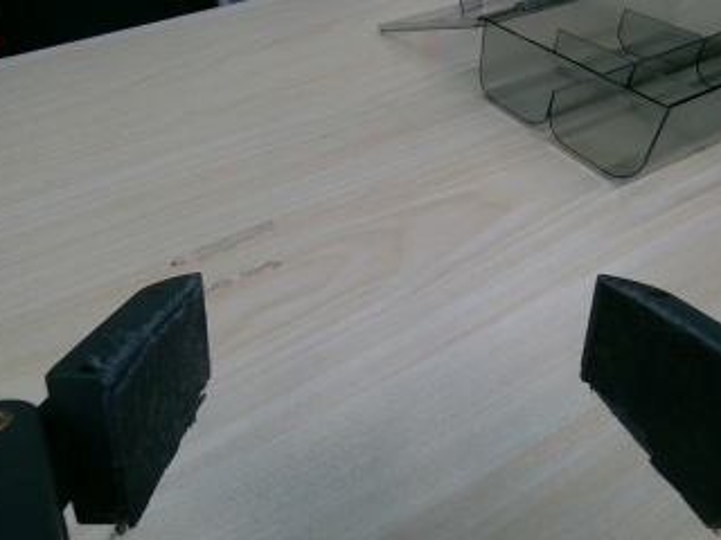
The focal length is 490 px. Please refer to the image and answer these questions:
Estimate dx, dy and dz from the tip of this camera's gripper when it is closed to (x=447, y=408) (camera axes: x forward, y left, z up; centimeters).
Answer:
(5.8, -2.2, -4.1)

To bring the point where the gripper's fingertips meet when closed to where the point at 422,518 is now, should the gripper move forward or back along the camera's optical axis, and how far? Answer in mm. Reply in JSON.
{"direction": "forward", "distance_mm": 34}

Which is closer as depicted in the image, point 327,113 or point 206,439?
point 206,439

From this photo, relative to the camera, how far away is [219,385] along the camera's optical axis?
181 mm

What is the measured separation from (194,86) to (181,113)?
0.119 ft

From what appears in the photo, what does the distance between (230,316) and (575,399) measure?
0.136m

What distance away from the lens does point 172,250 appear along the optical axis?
0.232 m

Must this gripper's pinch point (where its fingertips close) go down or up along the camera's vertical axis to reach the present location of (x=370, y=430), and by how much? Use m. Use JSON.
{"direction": "down", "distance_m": 0.048}

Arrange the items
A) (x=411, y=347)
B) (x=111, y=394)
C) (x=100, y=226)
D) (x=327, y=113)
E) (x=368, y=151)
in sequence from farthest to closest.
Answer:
(x=327, y=113) → (x=368, y=151) → (x=100, y=226) → (x=411, y=347) → (x=111, y=394)

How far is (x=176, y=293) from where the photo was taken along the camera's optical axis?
0.281 feet

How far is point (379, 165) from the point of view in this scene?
26.9 cm

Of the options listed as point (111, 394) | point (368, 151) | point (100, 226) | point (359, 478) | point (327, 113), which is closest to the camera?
point (111, 394)

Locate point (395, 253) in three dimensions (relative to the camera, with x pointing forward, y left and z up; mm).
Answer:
(223, -16, 8)

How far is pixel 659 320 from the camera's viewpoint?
3.11 inches

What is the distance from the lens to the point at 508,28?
0.288 meters

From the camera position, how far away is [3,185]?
0.902 feet

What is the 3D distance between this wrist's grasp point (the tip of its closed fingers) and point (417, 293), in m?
0.094

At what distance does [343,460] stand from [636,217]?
0.176 m

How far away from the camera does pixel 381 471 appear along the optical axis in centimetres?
15.8

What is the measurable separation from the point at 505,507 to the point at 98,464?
0.124 m

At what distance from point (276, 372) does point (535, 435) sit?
9.4 cm

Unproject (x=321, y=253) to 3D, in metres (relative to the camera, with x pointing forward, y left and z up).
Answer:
(0.226, 0.018, 0.008)

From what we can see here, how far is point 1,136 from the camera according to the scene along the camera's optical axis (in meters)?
0.312

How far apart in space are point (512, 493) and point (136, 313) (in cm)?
12.7

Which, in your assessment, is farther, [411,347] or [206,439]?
[411,347]

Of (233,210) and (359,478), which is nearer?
(359,478)

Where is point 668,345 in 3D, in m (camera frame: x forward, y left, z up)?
(0.078, -0.049, -0.012)
